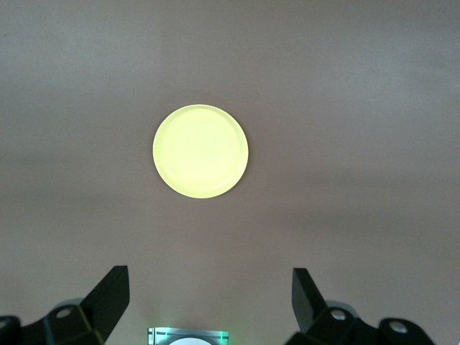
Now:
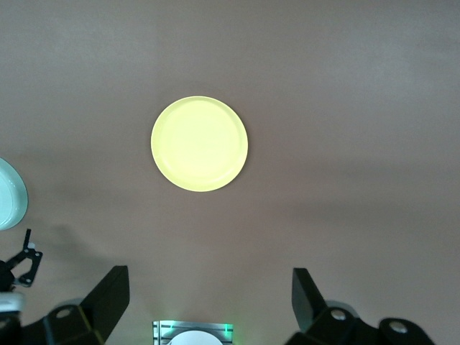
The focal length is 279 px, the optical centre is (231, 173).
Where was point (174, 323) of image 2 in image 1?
[169, 330]
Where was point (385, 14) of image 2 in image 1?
[382, 31]
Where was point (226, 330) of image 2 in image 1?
[222, 337]
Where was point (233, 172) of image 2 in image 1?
[233, 180]
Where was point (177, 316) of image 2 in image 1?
[172, 323]
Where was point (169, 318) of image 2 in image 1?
[164, 324]
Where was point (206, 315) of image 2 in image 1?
[202, 322]
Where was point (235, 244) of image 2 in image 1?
[233, 251]
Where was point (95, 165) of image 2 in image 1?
[96, 170]
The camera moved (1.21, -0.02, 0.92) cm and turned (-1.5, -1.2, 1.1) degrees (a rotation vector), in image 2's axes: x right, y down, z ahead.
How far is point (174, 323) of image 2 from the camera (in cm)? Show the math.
Match in image 1: (169, 330)
Lens distortion: small
Without the rotation = (169, 330) rotated by (1.5, 1.2, -1.1) degrees = (179, 321)
Disparity in x = 179 - 174 = 5 px, too small to triangulate
Depth ≈ 66.1 cm
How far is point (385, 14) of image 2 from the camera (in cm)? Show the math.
Match in image 1: (382, 31)
Lens distortion: small
Without the rotation = (382, 31) rotated by (1.5, 1.2, -1.1) degrees = (389, 17)
Disparity in x = 389 - 385 = 4 px, too small to triangulate
Depth ≈ 48.3 cm
